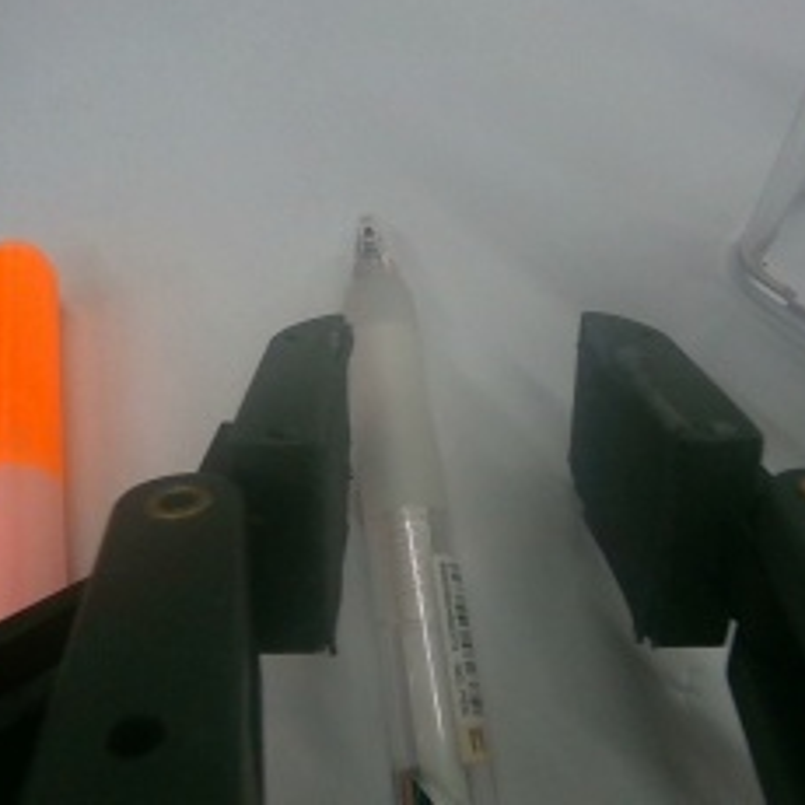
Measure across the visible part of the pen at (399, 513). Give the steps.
Real span ~ 1.2 cm
Opposite edges: (362, 519), (445, 508)
Apparent span = sqrt((445 - 362)**2 + (519 - 508)**2) = 84 px
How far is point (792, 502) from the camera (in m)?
0.068
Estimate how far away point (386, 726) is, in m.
0.097
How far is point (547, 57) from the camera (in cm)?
15.5
